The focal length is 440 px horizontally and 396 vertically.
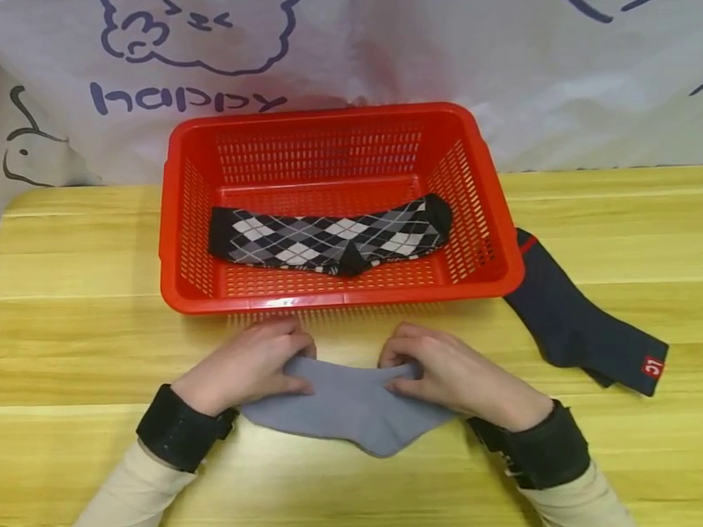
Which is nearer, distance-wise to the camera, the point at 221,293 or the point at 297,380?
the point at 297,380

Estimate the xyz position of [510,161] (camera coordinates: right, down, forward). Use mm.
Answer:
(203, -147, 627)

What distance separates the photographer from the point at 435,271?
1.835 ft

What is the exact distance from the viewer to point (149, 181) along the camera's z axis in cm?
58.0

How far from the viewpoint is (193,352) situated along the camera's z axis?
1.583 ft

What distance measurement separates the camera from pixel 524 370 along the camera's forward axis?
52.1 cm

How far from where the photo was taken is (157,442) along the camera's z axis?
33.8cm

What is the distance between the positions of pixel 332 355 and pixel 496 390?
7.01 inches

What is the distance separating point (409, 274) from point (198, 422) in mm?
316

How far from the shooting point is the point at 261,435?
0.45m

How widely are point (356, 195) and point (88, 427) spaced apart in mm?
447

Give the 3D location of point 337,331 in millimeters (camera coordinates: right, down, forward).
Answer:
(-16, 86, 506)

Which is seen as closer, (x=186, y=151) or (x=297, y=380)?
(x=297, y=380)

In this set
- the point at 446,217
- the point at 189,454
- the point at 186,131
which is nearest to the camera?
the point at 189,454

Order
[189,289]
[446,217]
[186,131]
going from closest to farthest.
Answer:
[189,289] < [186,131] < [446,217]

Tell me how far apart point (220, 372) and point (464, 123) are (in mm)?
409

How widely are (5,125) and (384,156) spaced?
0.45m

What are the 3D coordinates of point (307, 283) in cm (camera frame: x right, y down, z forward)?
(-5.4, 2.8, 53.5)

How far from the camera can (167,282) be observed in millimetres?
407

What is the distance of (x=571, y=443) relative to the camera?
0.39m

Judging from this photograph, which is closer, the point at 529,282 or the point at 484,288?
the point at 484,288

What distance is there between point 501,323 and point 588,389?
111 mm

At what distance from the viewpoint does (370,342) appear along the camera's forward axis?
0.51 meters
